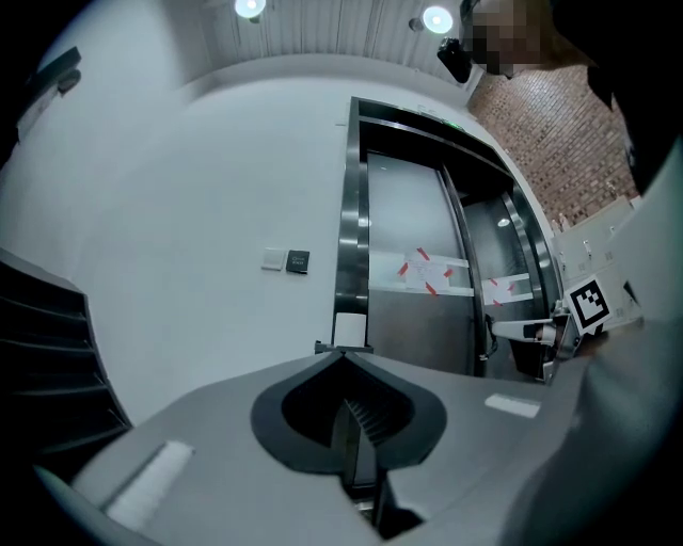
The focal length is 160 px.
far object the spot at pixel 374,346 vs the spot at pixel 406,244 - The spot at pixel 406,244.
far object the spot at pixel 215,306 vs the spot at pixel 228,154 - The spot at pixel 228,154.
far object the spot at pixel 248,153 vs the spot at pixel 215,310 - The spot at pixel 248,153.
the spot at pixel 367,287 observed depth - 0.80 m.
the spot at pixel 374,346 distance from the spot at pixel 248,153 - 1.35 m.
distance from the spot at pixel 228,154 to the spot at pixel 215,306 - 0.99 m.
